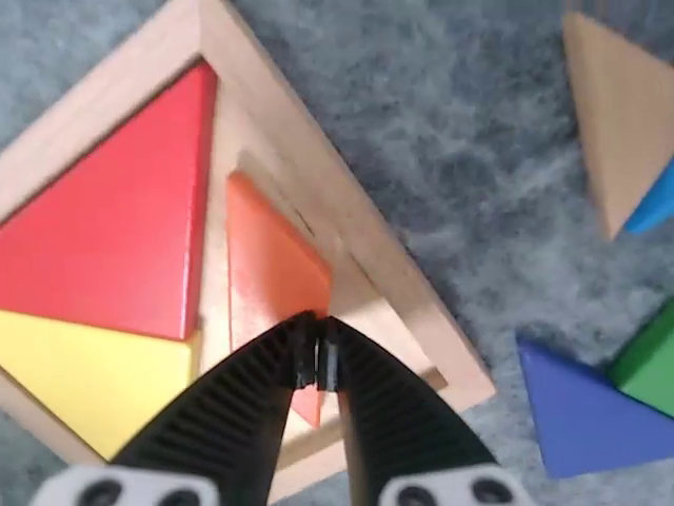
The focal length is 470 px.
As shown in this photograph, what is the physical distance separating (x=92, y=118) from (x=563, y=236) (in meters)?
0.112

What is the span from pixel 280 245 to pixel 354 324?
0.032 m

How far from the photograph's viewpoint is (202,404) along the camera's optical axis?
9.2 centimetres

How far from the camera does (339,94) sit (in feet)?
0.338

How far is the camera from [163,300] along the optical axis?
12.8 centimetres

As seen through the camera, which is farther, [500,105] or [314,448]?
[314,448]

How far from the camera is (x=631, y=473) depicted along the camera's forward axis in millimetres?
149

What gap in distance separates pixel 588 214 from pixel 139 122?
0.349ft

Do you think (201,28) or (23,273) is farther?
(23,273)

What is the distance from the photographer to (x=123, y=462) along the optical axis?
0.077m

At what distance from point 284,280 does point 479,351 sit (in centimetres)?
5.7

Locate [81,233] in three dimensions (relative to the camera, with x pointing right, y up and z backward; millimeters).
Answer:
(-68, 5, -121)

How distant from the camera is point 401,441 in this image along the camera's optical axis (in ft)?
0.282

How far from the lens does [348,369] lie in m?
0.106

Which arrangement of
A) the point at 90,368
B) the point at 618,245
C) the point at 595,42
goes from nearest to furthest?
the point at 595,42 < the point at 618,245 < the point at 90,368

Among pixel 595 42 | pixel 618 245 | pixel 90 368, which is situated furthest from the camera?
pixel 90 368

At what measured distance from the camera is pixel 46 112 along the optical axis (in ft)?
0.364

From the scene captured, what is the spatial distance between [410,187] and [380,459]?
6.0cm

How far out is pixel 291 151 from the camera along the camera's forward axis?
0.336 ft

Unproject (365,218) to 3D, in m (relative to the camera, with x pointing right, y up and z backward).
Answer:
(0.004, 0.008, -0.109)

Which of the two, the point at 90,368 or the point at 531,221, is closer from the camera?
the point at 531,221

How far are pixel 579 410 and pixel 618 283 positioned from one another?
1.46 inches

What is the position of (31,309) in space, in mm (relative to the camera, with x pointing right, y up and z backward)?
(-87, -15, -131)
